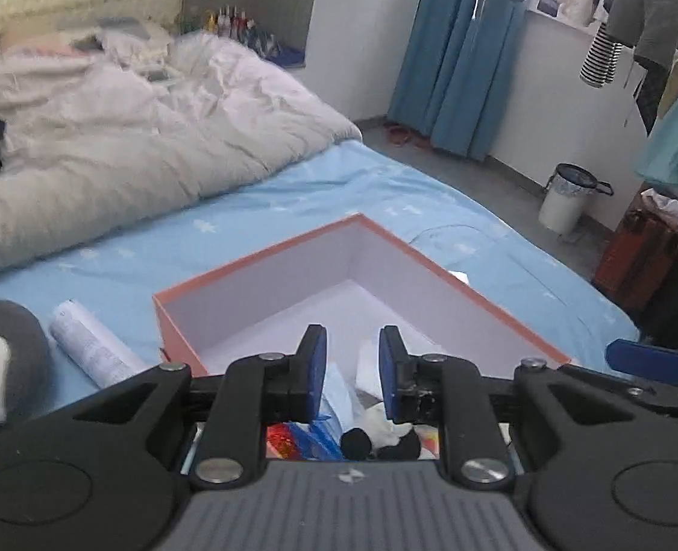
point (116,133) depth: 72 cm
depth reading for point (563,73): 189 cm
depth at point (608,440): 6 cm
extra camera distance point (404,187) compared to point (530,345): 45 cm
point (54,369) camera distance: 46 cm
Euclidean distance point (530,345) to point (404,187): 53 cm
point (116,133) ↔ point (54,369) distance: 45 cm
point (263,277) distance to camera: 55 cm
